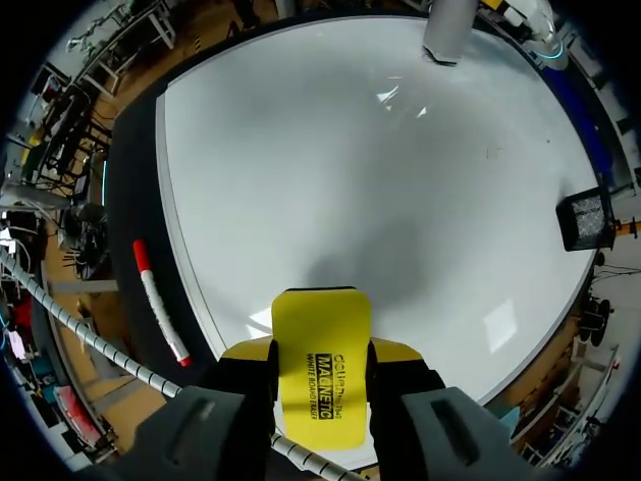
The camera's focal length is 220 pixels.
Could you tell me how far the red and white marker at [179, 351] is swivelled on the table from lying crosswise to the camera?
Roughly 60°.
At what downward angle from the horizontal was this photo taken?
Roughly 83°.
